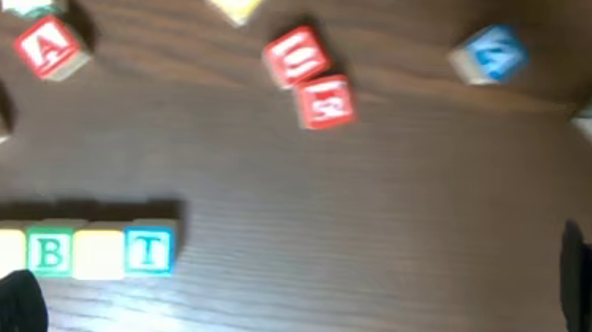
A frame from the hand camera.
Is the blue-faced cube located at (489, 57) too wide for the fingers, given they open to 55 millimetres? no
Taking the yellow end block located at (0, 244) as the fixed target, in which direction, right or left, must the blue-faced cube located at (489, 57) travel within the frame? left
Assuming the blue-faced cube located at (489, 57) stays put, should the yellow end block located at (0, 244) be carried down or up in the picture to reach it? up
